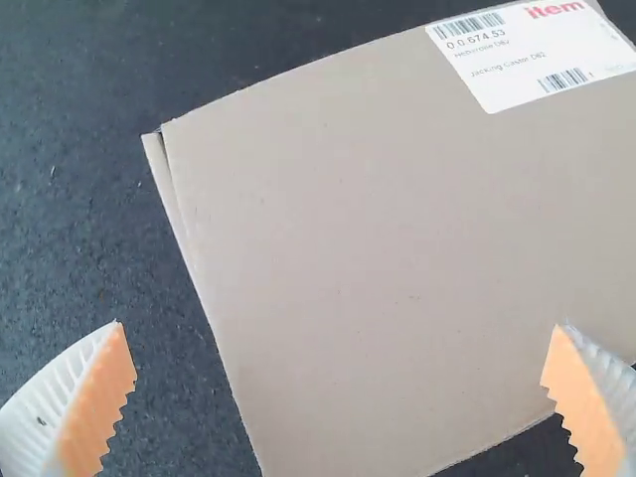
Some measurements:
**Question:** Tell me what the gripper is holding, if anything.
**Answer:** The gripper isn't holding anything; there is nothing gripped between its open fingers.

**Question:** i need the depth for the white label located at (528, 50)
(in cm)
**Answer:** 16.9 centimeters

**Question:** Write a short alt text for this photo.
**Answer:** Labelled brown cardboard on a dark speckled surface

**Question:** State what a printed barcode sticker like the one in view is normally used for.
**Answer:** It is normally used to identify an item and let it be scanned.

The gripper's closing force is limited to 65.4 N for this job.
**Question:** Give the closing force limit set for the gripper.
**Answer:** The gripper's closing force limit is 65.4 N.

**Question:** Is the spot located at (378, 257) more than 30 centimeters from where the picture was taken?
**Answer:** no

